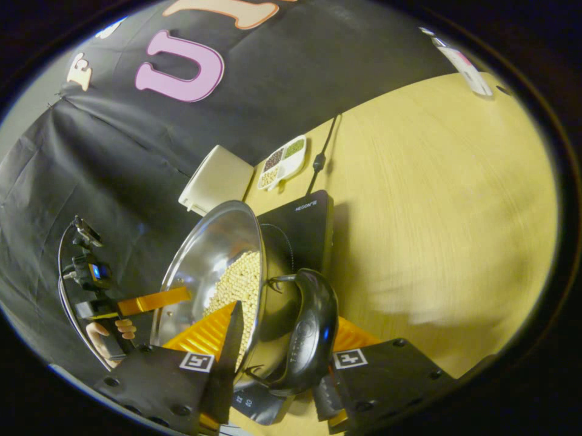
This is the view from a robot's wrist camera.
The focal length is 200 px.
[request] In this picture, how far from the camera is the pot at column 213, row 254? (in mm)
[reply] 283
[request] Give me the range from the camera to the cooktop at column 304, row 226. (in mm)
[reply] 216
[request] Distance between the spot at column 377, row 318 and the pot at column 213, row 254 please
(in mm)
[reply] 249
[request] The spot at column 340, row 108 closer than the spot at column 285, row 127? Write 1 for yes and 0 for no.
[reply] 1
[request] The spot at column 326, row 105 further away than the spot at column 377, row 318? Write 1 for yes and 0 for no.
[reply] 1
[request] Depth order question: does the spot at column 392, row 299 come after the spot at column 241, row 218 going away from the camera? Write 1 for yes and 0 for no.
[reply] 0
